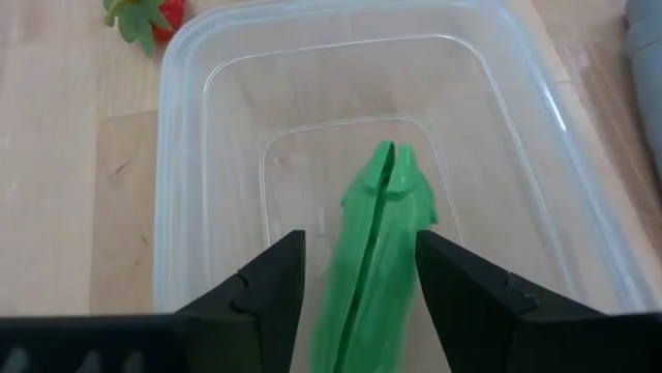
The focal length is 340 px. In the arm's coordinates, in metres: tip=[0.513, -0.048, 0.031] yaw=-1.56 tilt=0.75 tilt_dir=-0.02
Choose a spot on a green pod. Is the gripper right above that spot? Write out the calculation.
Green pod: at (379, 233)
Going straight down, the gripper lands at: (364, 249)
Offset right in the image ~ 0.005 m
Offset up in the image ~ 0.005 m
Image right, in the arm's axes = (cos(yaw), sin(yaw)) = (cos(-1.56), sin(-1.56)) = (0.011, -1.000)
Image up, in the arm's axes = (-sin(yaw), cos(yaw)) = (1.000, 0.011)
Move = offset right * image right + offset up * image up = 0.005 * (0.011, -1.000) + 0.005 * (1.000, 0.011) = (0.005, -0.005) m
New position = tip + move = (0.513, -0.048) + (0.005, -0.005) = (0.518, -0.053) m
Length of the move = sqrt(0.005**2 + (-0.005)**2) = 0.007 m
Lined up (within 0.02 m)? 0.007 < 0.02, so yes
